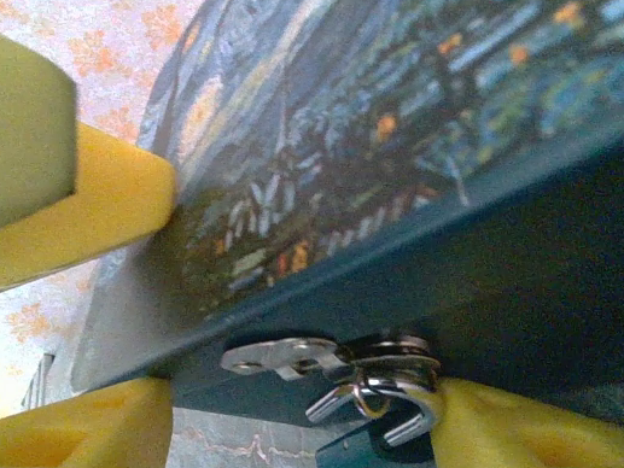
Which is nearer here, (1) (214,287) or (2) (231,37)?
(1) (214,287)

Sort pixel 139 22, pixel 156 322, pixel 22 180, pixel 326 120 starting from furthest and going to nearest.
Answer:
pixel 139 22 → pixel 156 322 → pixel 326 120 → pixel 22 180

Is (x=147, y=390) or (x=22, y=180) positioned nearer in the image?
(x=22, y=180)

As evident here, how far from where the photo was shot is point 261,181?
77 millimetres

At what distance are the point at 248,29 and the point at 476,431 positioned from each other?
0.094 meters

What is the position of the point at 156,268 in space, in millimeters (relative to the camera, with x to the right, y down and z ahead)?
(-33, 7, 100)

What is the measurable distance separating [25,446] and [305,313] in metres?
0.048

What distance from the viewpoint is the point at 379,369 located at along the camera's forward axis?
0.080 m

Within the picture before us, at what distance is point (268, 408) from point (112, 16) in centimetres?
59.7

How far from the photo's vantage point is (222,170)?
91 millimetres

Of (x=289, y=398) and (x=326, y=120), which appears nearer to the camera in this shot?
(x=326, y=120)

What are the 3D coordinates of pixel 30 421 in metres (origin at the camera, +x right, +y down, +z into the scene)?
(-0.043, 0.029, 0.072)

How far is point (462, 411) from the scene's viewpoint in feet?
0.258

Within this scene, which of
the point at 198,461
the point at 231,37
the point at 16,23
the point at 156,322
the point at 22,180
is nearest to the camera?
the point at 22,180

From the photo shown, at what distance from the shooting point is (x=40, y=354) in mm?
637

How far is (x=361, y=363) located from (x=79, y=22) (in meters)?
0.618

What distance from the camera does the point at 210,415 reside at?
0.697 ft

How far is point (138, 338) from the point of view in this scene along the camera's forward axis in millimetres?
94

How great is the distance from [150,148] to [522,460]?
127 mm

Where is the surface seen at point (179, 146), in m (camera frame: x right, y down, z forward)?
(-0.035, -0.023, 0.121)

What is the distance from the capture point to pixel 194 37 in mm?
148

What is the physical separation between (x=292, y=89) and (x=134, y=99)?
58.8 cm

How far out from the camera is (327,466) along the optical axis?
113mm
